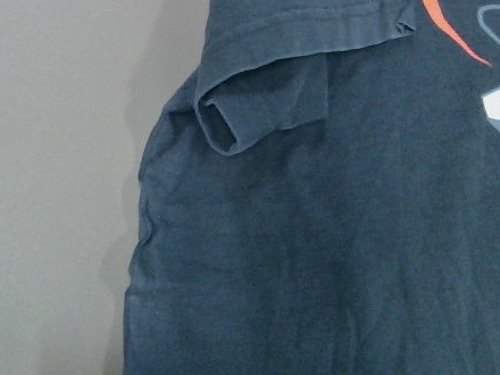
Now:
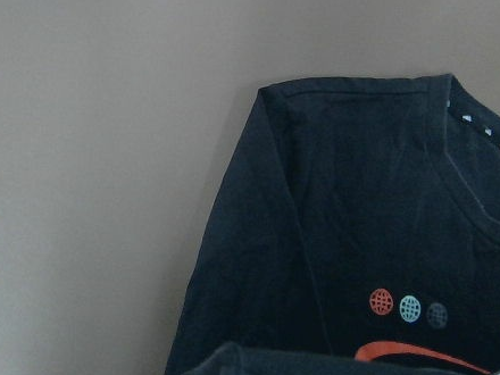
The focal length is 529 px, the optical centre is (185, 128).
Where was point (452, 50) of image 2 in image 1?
out of view
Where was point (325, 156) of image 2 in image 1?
out of view
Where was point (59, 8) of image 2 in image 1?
out of view
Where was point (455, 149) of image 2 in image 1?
out of view
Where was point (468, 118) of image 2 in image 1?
out of view
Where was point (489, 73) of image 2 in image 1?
out of view
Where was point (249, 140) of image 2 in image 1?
out of view
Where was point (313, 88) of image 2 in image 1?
out of view
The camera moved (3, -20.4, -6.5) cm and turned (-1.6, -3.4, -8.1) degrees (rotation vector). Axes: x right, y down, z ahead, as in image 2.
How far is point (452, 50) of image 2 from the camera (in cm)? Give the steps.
Match in image 1: out of view, so can't triangulate
Depth by eye ≈ 45.2 cm
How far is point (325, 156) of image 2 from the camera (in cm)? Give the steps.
Match in image 1: out of view, so can't triangulate
Depth by eye ≈ 39.8 cm
